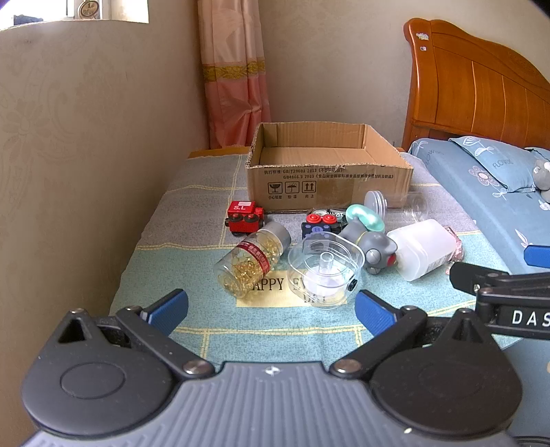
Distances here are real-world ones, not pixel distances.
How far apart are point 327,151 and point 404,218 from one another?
0.822 feet

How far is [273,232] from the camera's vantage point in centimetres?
29.7

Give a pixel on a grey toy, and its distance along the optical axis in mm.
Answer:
(373, 249), 267 mm

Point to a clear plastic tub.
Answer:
[325,270]

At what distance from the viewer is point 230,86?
78.1 centimetres

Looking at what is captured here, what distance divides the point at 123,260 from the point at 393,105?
132.0 centimetres

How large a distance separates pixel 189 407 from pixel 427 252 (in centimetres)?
29.2

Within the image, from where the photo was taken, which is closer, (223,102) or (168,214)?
(168,214)

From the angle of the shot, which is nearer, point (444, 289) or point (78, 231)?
point (444, 289)

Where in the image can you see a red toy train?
[242, 218]

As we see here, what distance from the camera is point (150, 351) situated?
6.7cm

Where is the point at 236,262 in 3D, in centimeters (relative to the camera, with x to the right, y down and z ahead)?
(-3.7, 3.3, 26.3)

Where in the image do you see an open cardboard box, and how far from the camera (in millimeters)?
[327, 182], 358 millimeters

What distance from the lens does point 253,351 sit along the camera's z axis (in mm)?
226

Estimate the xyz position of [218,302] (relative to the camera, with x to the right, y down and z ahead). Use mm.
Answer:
(-59, 79, 272)

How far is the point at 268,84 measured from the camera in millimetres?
1070

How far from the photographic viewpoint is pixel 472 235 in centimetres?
33.4

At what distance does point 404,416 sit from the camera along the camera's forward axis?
0.038m

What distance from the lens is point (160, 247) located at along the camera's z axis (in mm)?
339

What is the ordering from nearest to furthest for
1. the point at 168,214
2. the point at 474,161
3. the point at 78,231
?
the point at 78,231
the point at 168,214
the point at 474,161

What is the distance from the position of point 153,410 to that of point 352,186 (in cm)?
36.6
